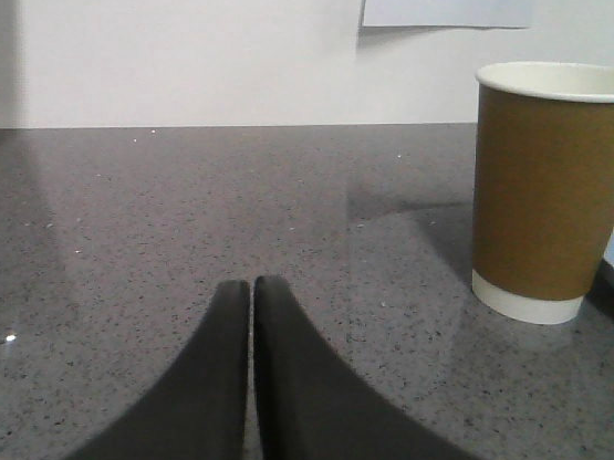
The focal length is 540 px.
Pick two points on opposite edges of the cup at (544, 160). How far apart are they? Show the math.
Physical span ~ 14.5 cm
Opposite edges: (541, 323), (547, 62)
Apparent span = sqrt((547 - 541)**2 + (323 - 62)**2) = 261 px
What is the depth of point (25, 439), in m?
0.22
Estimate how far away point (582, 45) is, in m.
0.64
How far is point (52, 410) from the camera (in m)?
0.23
